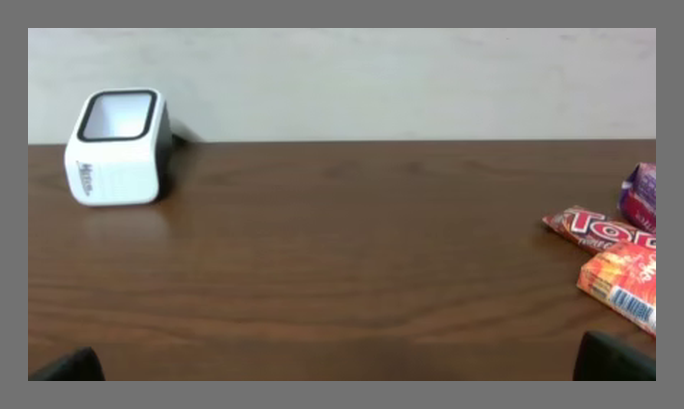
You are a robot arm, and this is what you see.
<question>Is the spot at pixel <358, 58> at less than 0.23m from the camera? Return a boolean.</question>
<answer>false</answer>
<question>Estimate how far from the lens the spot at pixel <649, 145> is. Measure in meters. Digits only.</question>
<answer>0.612</answer>
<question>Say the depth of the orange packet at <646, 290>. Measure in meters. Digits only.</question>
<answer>0.330</answer>
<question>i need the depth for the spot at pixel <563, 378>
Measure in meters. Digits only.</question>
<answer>0.296</answer>
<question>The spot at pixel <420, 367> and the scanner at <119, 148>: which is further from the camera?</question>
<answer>scanner at <119, 148></answer>
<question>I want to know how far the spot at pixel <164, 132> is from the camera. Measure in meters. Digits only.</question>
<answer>0.509</answer>
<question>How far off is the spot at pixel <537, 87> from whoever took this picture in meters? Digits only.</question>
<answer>0.588</answer>
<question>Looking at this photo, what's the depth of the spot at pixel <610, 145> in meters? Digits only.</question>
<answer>0.612</answer>
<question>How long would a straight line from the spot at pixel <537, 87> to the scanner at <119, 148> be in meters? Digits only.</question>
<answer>0.487</answer>
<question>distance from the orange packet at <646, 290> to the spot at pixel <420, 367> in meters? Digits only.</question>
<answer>0.171</answer>
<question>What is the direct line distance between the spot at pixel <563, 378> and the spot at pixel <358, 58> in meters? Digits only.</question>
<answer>0.408</answer>
